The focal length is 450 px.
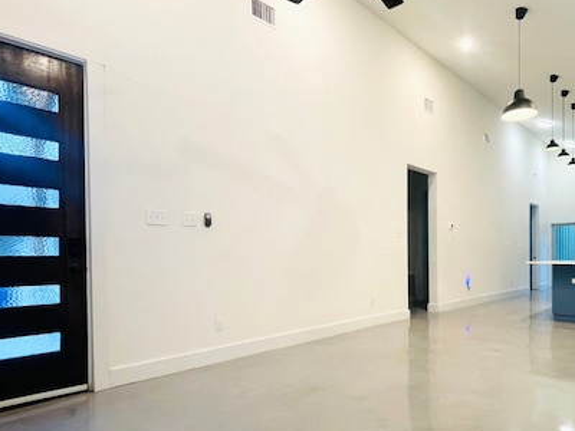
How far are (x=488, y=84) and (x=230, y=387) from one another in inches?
307

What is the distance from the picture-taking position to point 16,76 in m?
3.42

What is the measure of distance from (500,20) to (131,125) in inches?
189

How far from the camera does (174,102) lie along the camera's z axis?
13.7 ft

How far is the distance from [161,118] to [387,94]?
3.82 meters

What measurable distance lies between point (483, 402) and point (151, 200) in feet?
9.94

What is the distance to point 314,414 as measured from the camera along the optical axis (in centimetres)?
286

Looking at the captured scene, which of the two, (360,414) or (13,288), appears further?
(13,288)

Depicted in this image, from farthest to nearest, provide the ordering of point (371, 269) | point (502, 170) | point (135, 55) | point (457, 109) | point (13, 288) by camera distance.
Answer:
point (502, 170) > point (457, 109) > point (371, 269) > point (135, 55) > point (13, 288)

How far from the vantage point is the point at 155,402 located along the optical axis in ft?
10.6

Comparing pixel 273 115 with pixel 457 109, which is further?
pixel 457 109

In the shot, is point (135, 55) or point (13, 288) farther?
point (135, 55)

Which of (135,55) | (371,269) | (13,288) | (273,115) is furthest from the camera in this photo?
(371,269)

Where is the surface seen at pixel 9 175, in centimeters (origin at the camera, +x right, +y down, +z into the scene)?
(-187, -26, 337)

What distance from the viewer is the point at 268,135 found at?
492 cm

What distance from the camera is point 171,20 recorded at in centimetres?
422

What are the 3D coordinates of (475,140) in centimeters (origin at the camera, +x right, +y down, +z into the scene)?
(388, -155, 898)

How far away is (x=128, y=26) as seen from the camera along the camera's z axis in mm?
3957

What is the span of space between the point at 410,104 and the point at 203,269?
464 centimetres

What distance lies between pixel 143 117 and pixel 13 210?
1.20 meters

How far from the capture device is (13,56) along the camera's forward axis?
135 inches

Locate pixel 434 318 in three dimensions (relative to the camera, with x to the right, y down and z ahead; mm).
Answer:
(2346, 1633, 6845)

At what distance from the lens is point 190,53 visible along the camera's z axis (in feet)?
14.2
